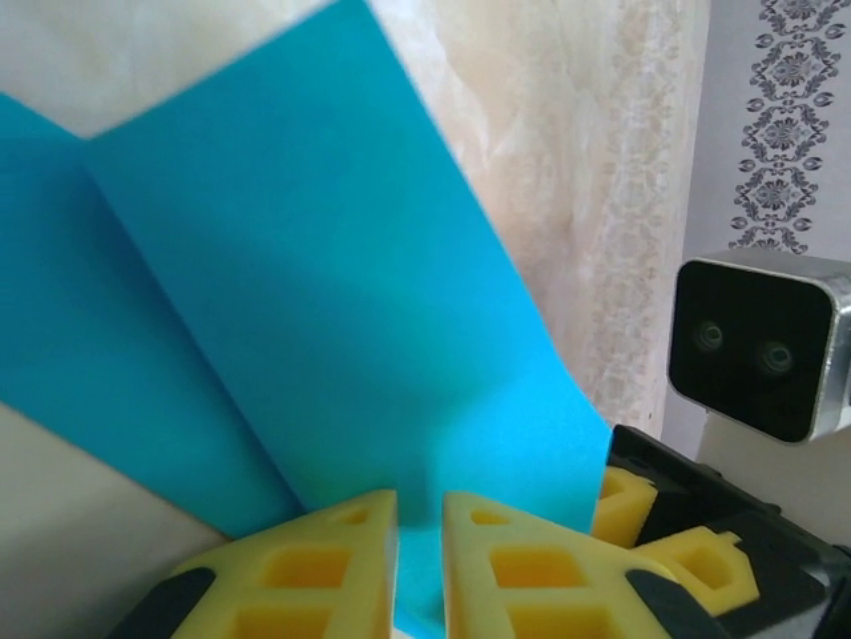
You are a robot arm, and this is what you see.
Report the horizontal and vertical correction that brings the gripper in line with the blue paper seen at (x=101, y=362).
left by 3.5cm, then up by 4.3cm
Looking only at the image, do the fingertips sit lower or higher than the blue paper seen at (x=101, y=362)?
lower
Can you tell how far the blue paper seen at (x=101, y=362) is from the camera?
about 5.7cm
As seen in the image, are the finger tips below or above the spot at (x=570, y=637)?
above
